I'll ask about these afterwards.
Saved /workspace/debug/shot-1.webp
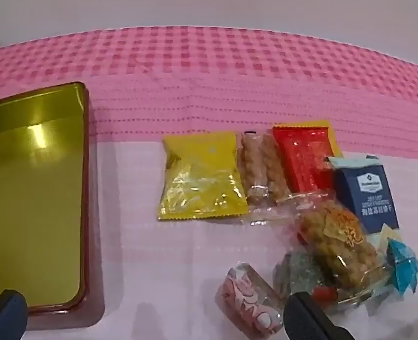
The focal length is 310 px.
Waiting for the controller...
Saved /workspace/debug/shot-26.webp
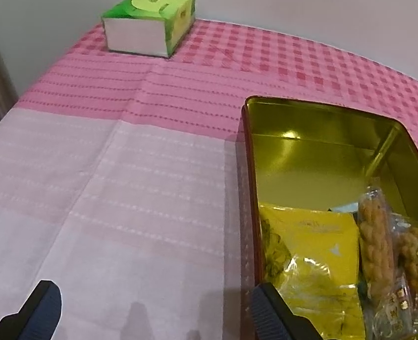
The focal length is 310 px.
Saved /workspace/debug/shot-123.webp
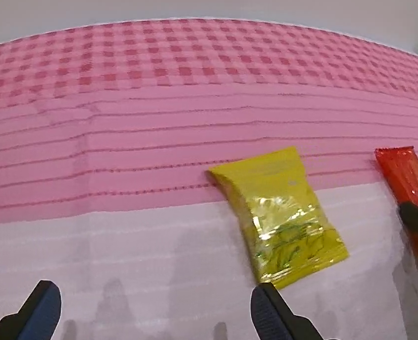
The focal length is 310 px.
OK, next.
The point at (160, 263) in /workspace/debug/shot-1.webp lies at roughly 0.224 m from the camera.
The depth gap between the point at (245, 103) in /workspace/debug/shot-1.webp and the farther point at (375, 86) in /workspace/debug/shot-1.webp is 0.069 m.
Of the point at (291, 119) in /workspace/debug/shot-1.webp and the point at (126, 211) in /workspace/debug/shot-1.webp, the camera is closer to the point at (126, 211) in /workspace/debug/shot-1.webp.
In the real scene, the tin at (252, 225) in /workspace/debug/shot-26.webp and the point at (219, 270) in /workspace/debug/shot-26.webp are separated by 0.050 m, point to point.
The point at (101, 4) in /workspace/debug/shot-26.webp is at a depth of 0.502 m.
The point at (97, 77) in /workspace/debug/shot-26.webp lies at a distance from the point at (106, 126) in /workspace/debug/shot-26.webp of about 0.102 m.
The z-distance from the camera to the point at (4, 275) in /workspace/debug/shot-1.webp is 0.199 m.
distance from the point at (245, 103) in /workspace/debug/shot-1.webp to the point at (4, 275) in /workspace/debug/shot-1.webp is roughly 0.316 m
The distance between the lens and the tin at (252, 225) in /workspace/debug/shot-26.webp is 0.184 m.
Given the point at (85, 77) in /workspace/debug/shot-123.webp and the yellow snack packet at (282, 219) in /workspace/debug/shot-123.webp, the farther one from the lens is the point at (85, 77) in /workspace/debug/shot-123.webp.
